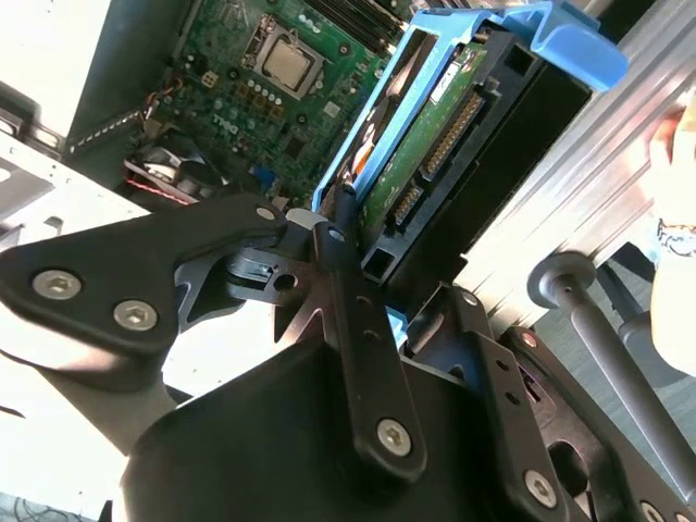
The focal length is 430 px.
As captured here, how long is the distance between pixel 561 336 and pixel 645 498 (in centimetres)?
182.5

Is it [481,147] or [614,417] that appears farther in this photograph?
[614,417]

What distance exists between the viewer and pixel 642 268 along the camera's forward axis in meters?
0.835

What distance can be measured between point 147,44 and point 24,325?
34.6cm

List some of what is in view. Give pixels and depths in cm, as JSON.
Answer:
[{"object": "motherboard", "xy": [251, 88], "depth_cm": 40.4}, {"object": "disk", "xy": [430, 152], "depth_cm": 11.9}]

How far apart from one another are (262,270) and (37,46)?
0.859ft

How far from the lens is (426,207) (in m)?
0.121

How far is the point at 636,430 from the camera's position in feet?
6.508

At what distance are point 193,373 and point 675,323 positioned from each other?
26.75 inches

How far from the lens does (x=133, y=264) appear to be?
77 mm

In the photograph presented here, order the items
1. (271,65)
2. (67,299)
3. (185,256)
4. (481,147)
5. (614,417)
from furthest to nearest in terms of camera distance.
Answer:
(614,417)
(271,65)
(481,147)
(185,256)
(67,299)

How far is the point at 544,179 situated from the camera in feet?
1.530

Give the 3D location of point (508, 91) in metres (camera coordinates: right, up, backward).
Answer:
(0.040, 0.041, -0.106)

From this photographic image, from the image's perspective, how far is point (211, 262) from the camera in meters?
0.096

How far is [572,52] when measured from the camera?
95 millimetres

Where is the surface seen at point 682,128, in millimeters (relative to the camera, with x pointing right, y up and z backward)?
(314, 122, -398)

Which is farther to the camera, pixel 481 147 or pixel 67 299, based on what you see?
pixel 481 147

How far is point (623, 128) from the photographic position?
0.436 meters
